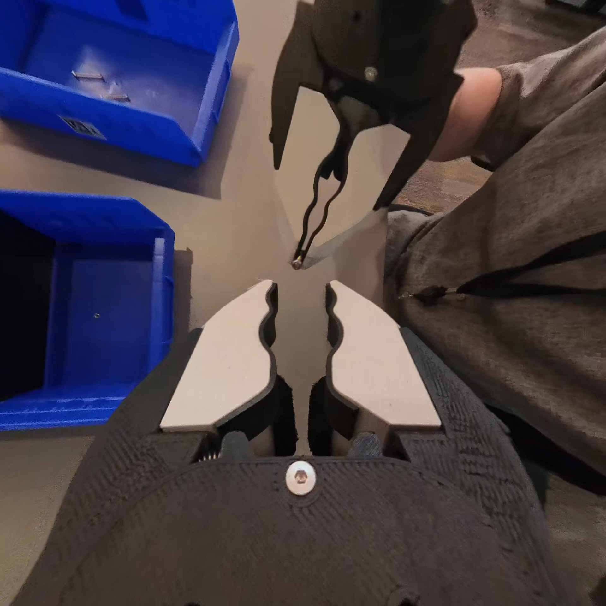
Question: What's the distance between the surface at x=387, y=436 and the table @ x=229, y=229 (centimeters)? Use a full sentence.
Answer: Measured in 3D, the distance from the surface at x=387, y=436 to the table @ x=229, y=229 is 35.3 cm.

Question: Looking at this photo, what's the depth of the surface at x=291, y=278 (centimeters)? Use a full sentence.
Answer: The estimated depth of the surface at x=291, y=278 from the camera is 36.7 cm.

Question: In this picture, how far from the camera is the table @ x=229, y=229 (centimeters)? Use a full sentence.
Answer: The scene depth at the table @ x=229, y=229 is 36.2 cm.

